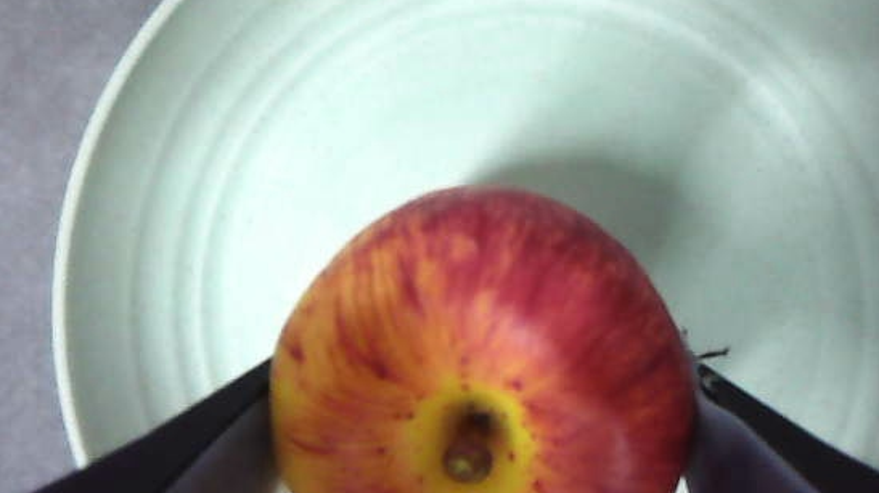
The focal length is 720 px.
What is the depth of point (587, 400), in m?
0.095
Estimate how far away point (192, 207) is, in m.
0.180
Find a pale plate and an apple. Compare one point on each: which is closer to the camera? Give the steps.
Pale plate: at (632, 36), depth ≈ 16.1 cm
Apple: at (482, 387), depth ≈ 9.7 cm
Compare the depths: 9.7 < 16.1
Closer: apple
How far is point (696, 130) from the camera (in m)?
0.162
